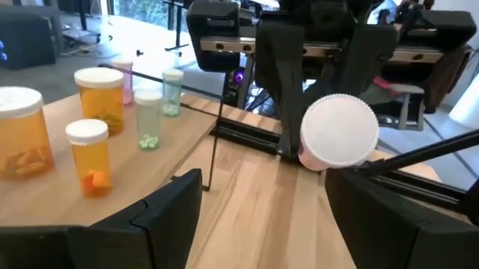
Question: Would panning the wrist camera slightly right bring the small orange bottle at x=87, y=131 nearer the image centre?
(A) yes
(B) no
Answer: (B) no

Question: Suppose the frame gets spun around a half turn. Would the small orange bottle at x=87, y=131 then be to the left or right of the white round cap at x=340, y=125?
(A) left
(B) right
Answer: (B) right

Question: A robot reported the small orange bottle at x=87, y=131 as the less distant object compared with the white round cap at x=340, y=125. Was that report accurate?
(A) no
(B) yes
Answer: (A) no

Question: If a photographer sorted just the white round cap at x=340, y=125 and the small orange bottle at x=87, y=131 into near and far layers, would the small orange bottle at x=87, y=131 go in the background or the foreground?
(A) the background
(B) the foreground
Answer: (A) the background

